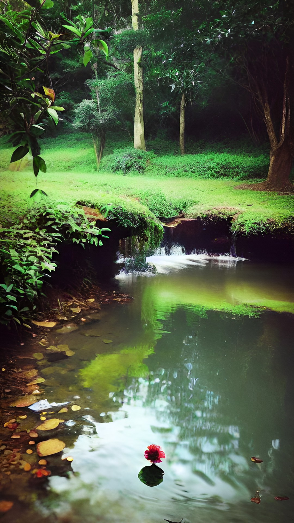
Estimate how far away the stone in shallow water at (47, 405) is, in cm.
148.3
